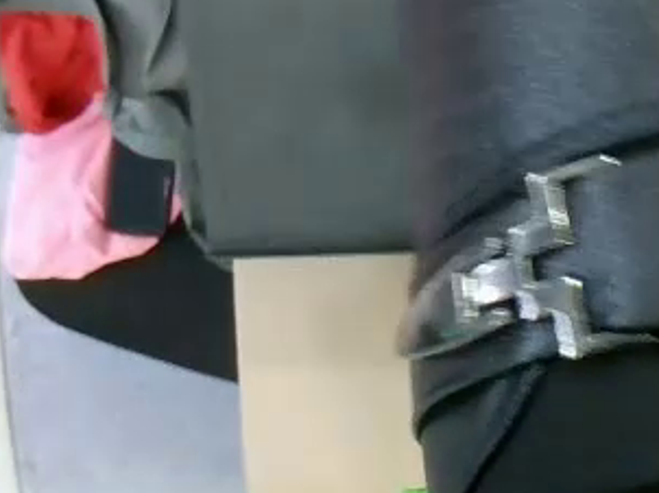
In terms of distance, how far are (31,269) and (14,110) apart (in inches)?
9.65

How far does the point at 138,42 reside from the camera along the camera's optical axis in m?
0.620

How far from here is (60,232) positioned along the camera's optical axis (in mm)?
980

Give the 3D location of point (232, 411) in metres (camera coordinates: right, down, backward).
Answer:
(-0.183, 0.299, -1.431)

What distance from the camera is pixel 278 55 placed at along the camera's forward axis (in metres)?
0.327

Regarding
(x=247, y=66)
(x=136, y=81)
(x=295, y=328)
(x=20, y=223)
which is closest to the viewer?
(x=247, y=66)

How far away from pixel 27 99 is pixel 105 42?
20.7 cm

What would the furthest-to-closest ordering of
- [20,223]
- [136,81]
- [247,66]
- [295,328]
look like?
[20,223] → [136,81] → [295,328] → [247,66]

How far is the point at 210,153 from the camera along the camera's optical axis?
34.5 centimetres

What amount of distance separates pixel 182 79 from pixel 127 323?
0.448m

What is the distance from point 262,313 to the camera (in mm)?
418

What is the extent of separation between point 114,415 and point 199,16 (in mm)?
1303

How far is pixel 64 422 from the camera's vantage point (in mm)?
1544

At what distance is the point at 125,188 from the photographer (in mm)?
948

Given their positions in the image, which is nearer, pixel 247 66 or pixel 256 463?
pixel 247 66

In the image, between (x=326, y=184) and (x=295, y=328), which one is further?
(x=295, y=328)

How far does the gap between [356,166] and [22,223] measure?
0.800 m

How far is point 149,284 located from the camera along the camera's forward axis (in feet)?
3.142

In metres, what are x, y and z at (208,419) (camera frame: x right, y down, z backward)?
(-0.231, 0.319, -1.447)

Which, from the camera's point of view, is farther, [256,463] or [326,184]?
[256,463]

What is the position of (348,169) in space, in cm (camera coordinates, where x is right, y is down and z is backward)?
(0.7, -3.2, -33.1)

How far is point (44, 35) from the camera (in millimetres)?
756

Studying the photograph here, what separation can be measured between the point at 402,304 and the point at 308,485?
0.372ft
